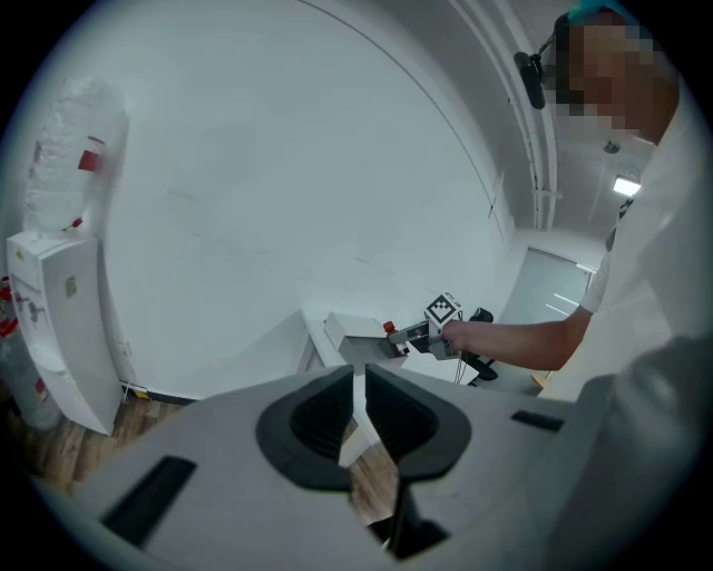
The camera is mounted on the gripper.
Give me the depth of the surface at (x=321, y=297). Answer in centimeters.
75.5

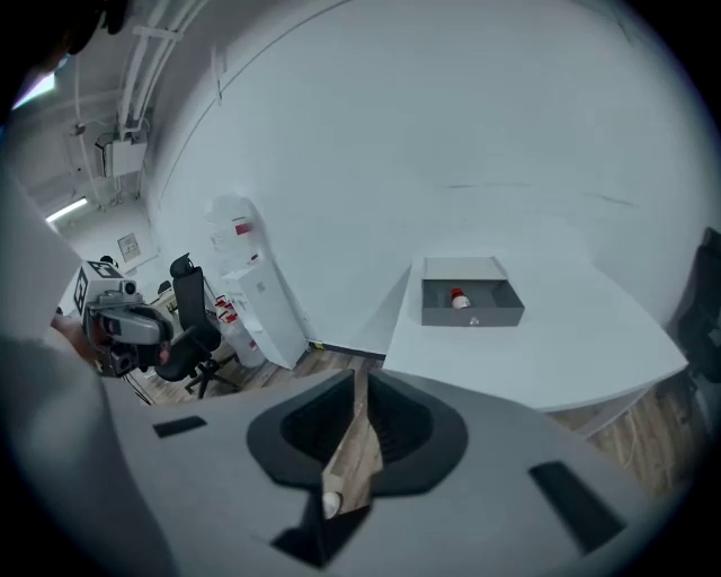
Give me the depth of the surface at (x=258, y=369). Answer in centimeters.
116.3

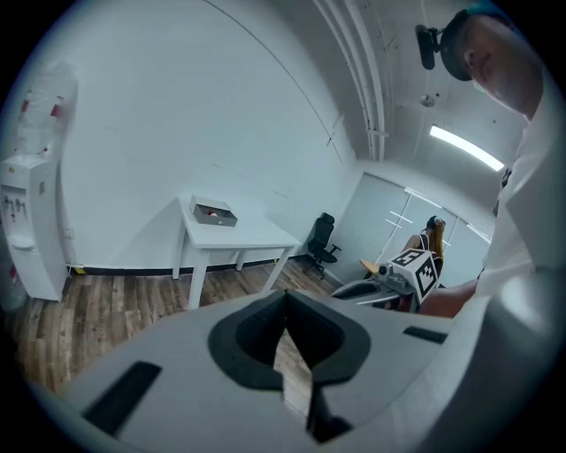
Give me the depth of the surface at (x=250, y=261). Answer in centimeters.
159.7

